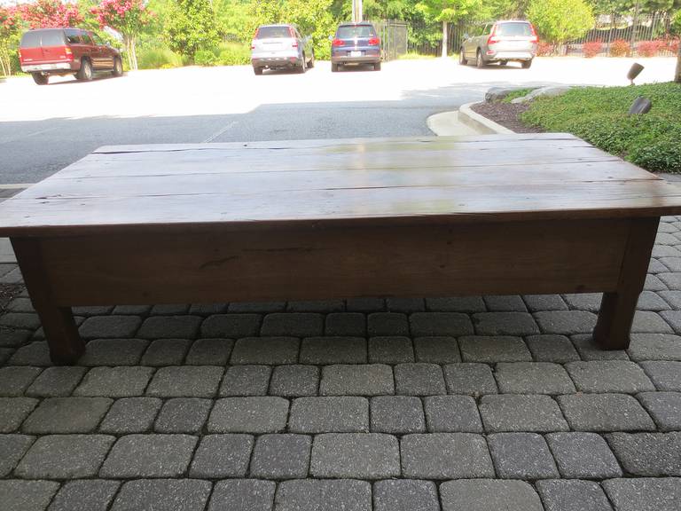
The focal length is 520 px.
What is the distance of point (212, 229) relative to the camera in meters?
1.93

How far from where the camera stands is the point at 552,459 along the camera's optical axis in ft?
5.70

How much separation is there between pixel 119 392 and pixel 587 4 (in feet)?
115

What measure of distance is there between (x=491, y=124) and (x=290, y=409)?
5589 millimetres

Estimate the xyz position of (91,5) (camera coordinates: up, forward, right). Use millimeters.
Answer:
(13588, 28438, -13539)

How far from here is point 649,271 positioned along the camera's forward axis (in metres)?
3.09

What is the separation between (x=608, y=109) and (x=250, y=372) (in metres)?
6.75

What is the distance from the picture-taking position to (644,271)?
2.16 m

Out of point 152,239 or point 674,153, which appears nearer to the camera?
point 152,239

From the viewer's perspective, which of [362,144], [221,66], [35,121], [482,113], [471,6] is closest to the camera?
[362,144]

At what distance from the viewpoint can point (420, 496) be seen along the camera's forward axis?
1.61m

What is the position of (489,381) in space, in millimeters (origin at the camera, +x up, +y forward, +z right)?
(-511, 2127, 605)

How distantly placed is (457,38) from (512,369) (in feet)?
102

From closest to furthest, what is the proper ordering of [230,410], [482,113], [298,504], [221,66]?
[298,504], [230,410], [482,113], [221,66]

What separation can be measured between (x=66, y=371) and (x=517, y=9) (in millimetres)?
38747

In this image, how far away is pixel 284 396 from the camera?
208cm

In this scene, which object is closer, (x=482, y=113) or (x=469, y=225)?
(x=469, y=225)

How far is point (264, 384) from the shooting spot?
2.15 meters

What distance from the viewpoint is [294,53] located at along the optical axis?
17078 millimetres

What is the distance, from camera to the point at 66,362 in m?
2.32

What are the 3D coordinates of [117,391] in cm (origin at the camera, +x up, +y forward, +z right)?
(-56, 214, -91)

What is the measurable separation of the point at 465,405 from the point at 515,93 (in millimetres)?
8306

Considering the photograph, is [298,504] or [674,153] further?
[674,153]
